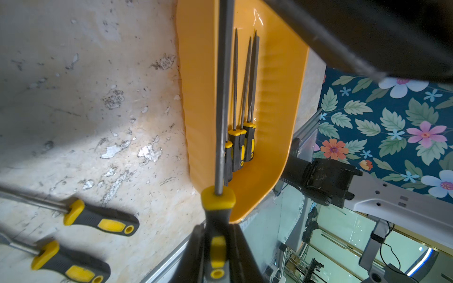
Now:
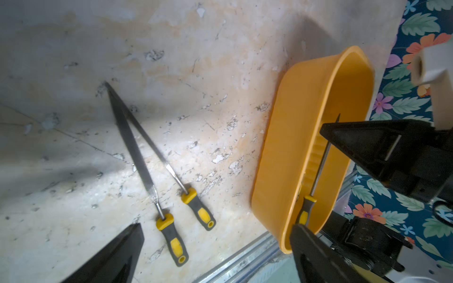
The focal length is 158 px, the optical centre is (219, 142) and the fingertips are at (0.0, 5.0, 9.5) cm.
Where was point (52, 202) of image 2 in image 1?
out of view
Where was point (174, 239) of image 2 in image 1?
[71, 268]
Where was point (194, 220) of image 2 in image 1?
[102, 232]
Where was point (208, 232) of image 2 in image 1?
[138, 233]
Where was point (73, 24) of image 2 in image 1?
out of view
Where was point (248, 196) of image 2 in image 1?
[186, 176]
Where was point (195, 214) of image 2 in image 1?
[96, 228]
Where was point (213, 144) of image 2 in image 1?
[90, 135]
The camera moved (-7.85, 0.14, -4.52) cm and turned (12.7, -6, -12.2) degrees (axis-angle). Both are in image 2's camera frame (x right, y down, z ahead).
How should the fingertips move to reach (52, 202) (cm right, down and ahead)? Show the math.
Match in image 1: out of view, so can't triangulate
Depth ≈ 10.9 cm
Right of the camera ≈ -11.5 cm
Down from the camera ≈ 3.9 cm
Offset = (right, down, depth) - fingertips = (-11.5, 3.9, 10.9) - (0.0, 5.0, 9.5) = (-11.5, -1.1, 1.4) cm
Between the fingers? no
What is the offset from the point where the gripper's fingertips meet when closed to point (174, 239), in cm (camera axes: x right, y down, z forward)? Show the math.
Match in image 1: (71, 268)
Lens distortion: small
Without the rotation = (71, 268) rotated by (-12.7, 6, 12.2) degrees = (47, 279)
Shift in x = 47 - 174 = -127 px
Pixels from centre = 47 - 219 = -172 px
Depth = (focal length × move right - pixels from centre × move ahead) / shift = (158 × (-7.85) - (-172) × (-4.52)) / (-127) = (-1240.3 - 777.44) / (-127) = -2017.74 / (-127) = 15.9 cm
Right of the camera ≈ -4.5 cm
Down from the camera ≈ 9.2 cm
Offset = (right, down, depth) - fingertips = (-4.5, 9.2, 15.9) - (0.0, 5.0, 9.5) = (-4.5, 4.2, 6.4) cm
Between the fingers? no
